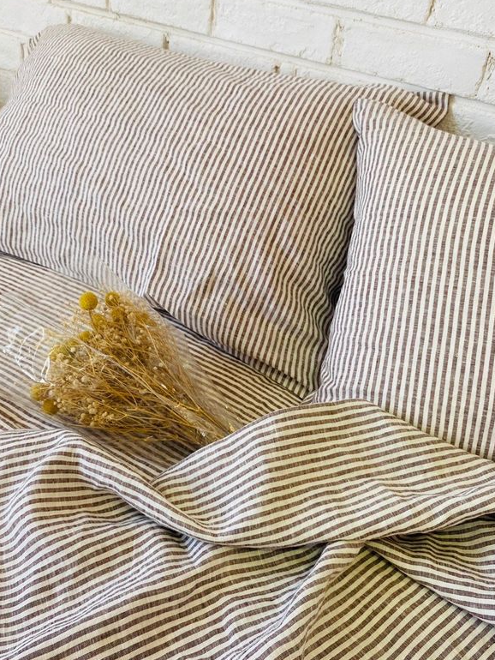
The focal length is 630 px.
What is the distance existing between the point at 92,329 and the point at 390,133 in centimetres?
45

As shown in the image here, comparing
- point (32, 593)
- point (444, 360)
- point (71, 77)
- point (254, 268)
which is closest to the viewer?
point (32, 593)

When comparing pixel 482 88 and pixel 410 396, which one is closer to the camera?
pixel 410 396

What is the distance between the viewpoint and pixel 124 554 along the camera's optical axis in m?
0.60

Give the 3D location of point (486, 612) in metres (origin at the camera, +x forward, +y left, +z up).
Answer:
(0.57, -0.21, -0.25)

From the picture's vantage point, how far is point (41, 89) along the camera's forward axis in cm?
102

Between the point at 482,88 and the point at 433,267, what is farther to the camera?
the point at 482,88

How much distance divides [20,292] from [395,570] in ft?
2.11

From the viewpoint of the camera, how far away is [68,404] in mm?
706

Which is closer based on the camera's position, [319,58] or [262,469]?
[262,469]

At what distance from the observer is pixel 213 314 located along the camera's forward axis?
862 millimetres

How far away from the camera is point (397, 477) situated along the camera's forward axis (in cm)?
65

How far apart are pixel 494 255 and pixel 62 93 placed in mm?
708

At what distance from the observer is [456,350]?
692mm

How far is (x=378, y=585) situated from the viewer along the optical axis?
0.61 meters

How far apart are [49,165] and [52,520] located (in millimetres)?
576

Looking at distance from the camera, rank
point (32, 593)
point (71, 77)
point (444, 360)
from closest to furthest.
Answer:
point (32, 593) < point (444, 360) < point (71, 77)

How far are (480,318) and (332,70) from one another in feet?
1.83

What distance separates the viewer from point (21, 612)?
544mm

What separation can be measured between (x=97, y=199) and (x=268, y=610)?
0.62 metres

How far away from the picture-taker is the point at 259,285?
84 cm

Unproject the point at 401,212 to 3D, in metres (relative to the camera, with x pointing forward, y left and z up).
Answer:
(0.75, -0.19, 0.14)

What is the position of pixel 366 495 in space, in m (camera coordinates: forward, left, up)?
(0.61, -0.11, -0.16)
